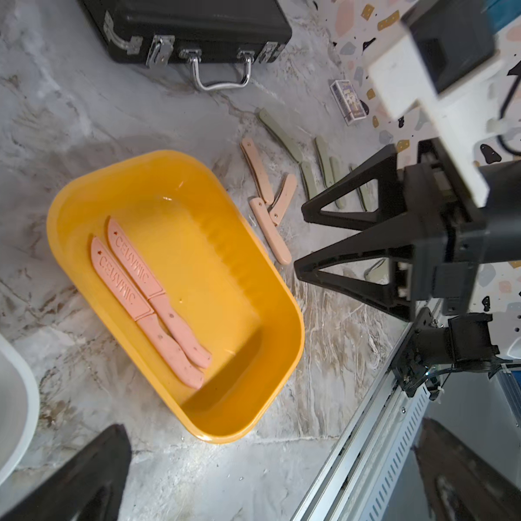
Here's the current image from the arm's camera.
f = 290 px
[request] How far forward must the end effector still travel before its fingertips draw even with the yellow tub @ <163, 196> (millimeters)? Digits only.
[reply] 261
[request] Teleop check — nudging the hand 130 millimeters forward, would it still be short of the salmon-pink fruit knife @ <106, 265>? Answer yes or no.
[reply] Yes.
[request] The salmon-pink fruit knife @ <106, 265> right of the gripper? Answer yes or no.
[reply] No.
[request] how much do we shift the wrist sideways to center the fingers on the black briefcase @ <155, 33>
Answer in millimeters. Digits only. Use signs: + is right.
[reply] -129
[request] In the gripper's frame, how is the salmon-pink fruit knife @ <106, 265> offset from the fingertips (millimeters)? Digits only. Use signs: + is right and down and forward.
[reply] (-157, 32, 186)
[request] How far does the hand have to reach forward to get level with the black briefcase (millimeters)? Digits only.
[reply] 333
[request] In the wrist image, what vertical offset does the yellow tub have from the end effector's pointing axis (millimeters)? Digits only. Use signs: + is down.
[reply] -10
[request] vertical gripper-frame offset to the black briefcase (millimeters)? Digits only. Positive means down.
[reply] -160
